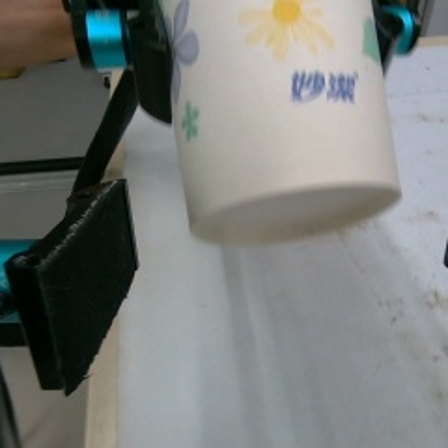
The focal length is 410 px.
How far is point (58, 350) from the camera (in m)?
0.071
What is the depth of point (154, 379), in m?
0.192
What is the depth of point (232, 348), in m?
0.205
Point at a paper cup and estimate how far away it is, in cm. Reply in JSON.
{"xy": [280, 112], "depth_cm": 8.8}
